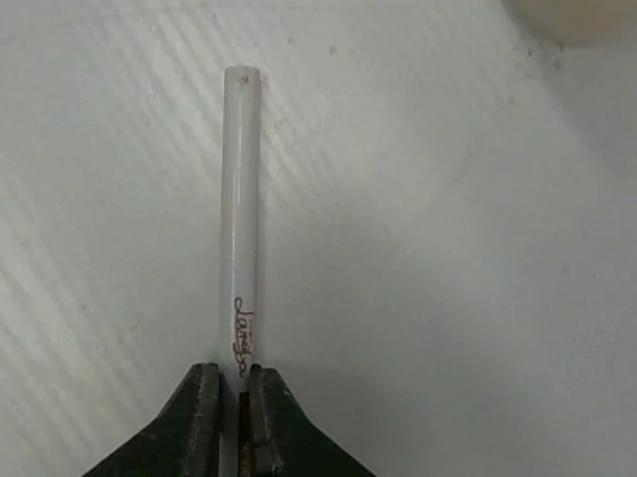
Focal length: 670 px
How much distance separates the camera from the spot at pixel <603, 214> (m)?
0.156 metres
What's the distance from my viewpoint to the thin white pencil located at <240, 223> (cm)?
14.7 centimetres
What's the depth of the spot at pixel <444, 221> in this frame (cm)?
15.2 centimetres
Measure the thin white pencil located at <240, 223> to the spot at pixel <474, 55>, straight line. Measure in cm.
6.3 centimetres
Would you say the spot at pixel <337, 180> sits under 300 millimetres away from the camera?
yep
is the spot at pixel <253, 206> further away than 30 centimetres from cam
nope
